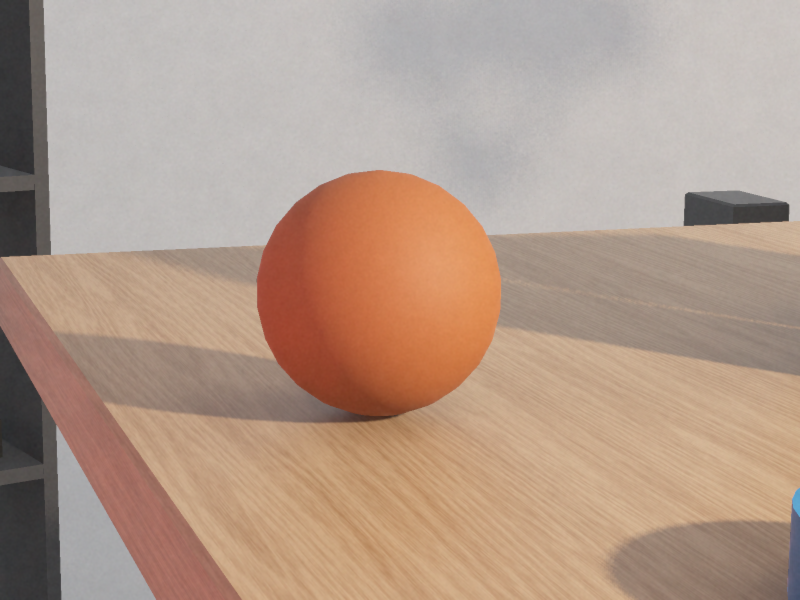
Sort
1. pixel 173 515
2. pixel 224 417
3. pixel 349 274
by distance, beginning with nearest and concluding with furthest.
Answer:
pixel 173 515
pixel 349 274
pixel 224 417

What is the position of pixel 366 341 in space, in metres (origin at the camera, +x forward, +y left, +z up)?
(0.441, 0.009, -0.011)

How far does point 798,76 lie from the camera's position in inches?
151.16

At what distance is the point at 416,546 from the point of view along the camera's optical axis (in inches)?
14.48

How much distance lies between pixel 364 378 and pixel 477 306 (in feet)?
0.115

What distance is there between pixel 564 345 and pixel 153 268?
0.206 meters

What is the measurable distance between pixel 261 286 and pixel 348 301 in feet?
0.105

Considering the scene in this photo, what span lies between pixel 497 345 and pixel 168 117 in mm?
3657

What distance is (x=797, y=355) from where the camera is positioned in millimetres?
552

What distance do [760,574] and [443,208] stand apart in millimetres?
143

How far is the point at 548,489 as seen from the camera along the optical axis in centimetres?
40.9

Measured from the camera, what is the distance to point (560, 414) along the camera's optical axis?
1.564ft

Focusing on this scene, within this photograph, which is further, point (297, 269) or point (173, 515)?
point (297, 269)

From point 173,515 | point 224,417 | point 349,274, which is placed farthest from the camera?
point 224,417

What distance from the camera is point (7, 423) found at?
1882 mm

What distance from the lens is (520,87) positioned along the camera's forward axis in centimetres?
396.5

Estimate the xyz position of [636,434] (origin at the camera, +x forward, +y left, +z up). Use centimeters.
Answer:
(45.7, -6.3, -3.6)

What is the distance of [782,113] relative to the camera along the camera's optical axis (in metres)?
3.861

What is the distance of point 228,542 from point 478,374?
6.59 inches

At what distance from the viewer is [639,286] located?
66.8 cm

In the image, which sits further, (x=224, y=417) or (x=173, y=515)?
(x=224, y=417)

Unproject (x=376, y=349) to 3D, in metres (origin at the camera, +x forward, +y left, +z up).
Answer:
(0.441, 0.006, -0.013)
